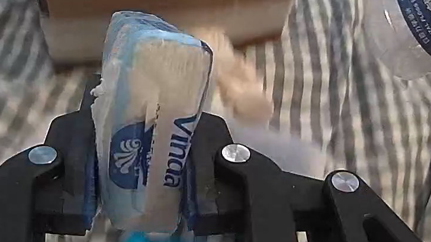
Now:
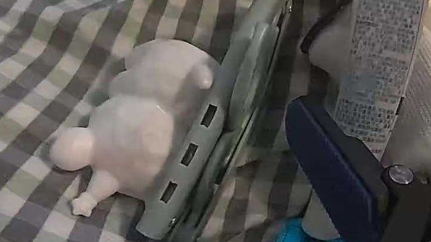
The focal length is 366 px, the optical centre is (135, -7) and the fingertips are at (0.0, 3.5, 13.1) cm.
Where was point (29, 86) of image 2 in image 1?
out of view
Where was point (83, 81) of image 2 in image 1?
[9, 137]
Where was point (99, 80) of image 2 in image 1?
[19, 137]
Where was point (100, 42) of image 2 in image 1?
[20, 115]
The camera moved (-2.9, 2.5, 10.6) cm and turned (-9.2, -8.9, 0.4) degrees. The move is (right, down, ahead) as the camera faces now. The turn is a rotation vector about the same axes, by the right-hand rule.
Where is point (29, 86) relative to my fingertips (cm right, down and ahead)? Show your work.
Same point in image 1: out of view, so can't triangulate
Depth ≈ 14.4 cm
Right of the camera ≈ -4.4 cm
Down from the camera ≈ 3.8 cm
Offset = (right, down, depth) - fingertips = (-4.4, 3.8, 14.4) - (0.0, 3.5, 13.1) = (-4.4, 0.3, 1.3) cm
If I closed now, would that point be between the fingertips? maybe
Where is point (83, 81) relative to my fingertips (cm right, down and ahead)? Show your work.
Same point in image 1: (9, 137)
Lens distortion: too large to triangulate
Depth ≈ 15.9 cm
Right of the camera = (x - centre x) * depth / focal length = (83 - 135) * 15.9 / 366 = -2.3 cm
Down from the camera = (y - centre y) * depth / focal length = (81 - (-7)) * 15.9 / 366 = 3.8 cm
Offset = (right, down, depth) - fingertips = (-2.3, 3.8, 15.9) - (0.0, 3.5, 13.1) = (-2.3, 0.3, 2.8) cm
If I closed now, would that point be between the fingertips? no
